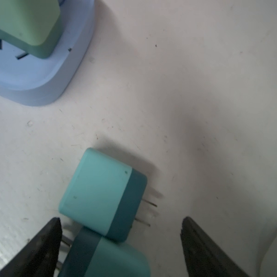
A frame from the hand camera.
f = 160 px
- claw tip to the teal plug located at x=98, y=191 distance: 0.024 metres
